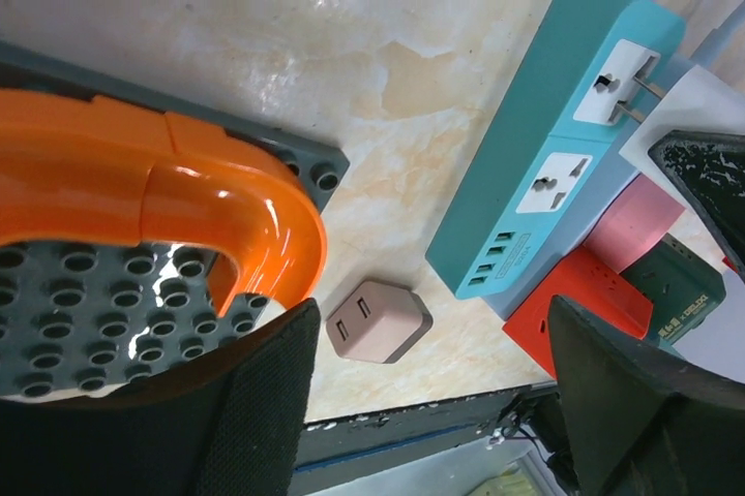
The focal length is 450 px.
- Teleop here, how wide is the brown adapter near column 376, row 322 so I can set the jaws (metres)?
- ~0.052 meters
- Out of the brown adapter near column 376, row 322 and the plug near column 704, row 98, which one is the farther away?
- the brown adapter
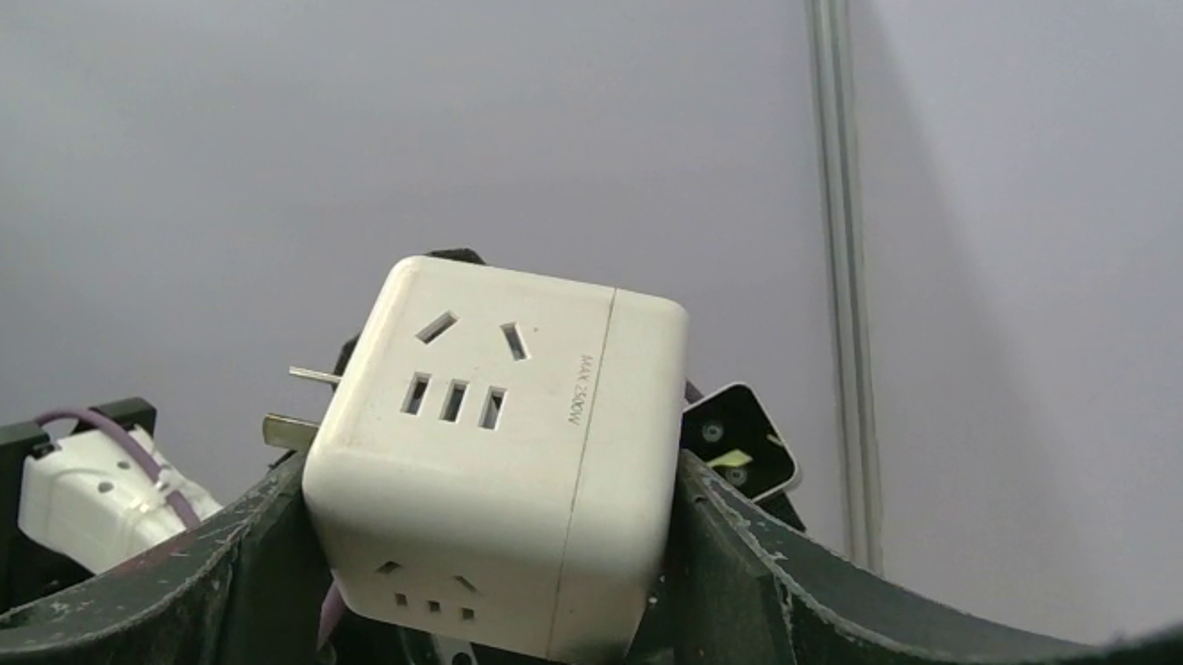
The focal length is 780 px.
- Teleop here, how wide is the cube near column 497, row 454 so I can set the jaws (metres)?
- ~0.055 meters
